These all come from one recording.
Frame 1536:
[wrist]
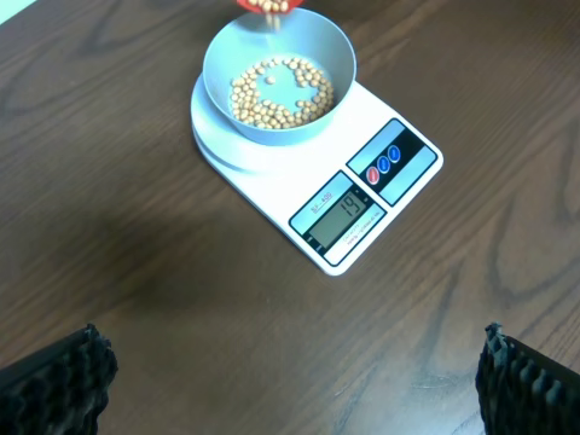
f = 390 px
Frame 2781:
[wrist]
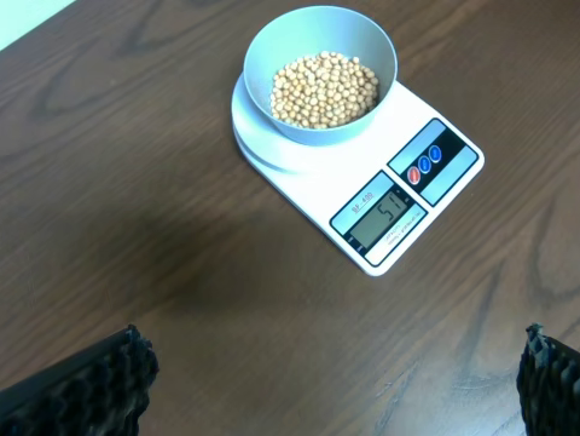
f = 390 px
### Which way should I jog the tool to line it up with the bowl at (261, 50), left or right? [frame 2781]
left

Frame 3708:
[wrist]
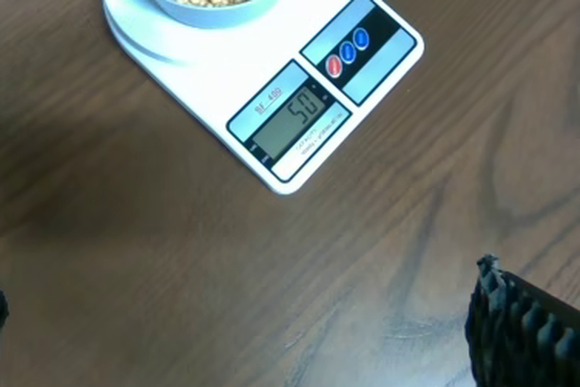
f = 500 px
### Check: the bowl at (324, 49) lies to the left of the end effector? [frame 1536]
no

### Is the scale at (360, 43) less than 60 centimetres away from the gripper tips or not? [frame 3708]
yes

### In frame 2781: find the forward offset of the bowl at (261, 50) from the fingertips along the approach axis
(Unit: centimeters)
28.0 centimetres

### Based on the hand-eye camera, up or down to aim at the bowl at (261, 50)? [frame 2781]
up

